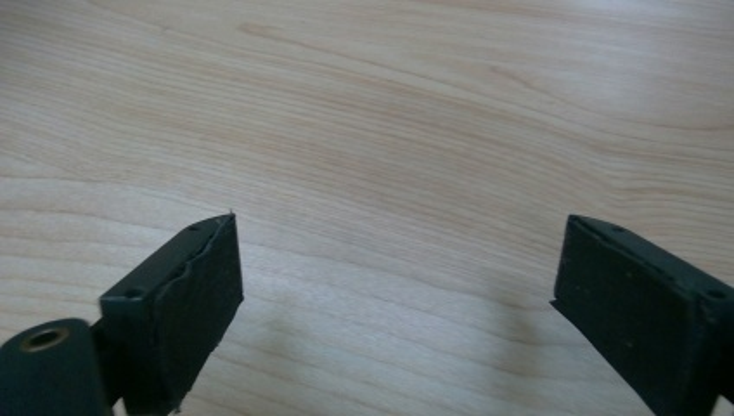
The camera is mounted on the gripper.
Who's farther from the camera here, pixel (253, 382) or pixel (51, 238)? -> pixel (51, 238)
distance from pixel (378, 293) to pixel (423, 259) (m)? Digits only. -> 0.018
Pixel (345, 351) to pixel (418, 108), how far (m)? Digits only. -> 0.094
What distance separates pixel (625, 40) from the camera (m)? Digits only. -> 0.165
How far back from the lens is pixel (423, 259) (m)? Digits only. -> 0.120
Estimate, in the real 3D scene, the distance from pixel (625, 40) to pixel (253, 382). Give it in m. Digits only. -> 0.200
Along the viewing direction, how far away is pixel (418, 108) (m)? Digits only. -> 0.149
